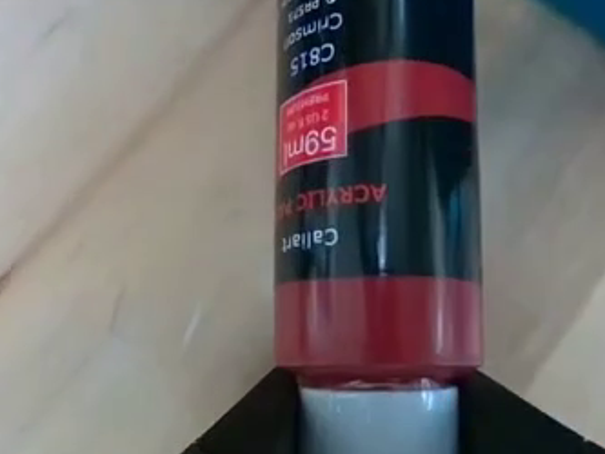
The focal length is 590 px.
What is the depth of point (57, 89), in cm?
11.8
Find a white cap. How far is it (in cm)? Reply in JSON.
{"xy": [376, 445], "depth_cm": 8.6}
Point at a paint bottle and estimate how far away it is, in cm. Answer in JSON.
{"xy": [376, 195], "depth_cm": 8.5}
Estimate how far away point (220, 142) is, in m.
0.118
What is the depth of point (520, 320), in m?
0.115
